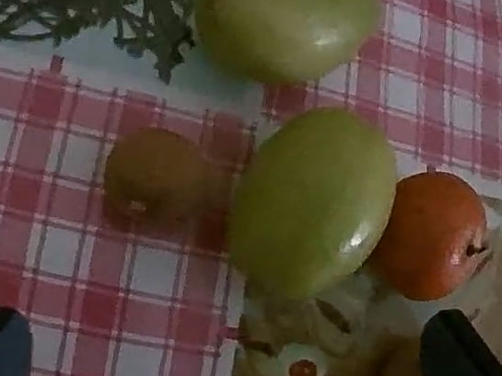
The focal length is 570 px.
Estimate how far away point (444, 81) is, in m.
0.192
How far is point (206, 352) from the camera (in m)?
0.151
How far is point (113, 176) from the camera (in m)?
0.138
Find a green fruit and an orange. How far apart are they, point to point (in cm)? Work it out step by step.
Green fruit: at (312, 199), depth ≈ 13.2 cm
Orange: at (435, 241), depth ≈ 14.4 cm
Offset in the image plane ≈ 3.8 cm
Depth offset = 14.4 - 13.2 = 1.2 cm
Total distance = √(offset in the image plane² + depth offset²) = √(3.8² + 1.2²) = 4.0 cm
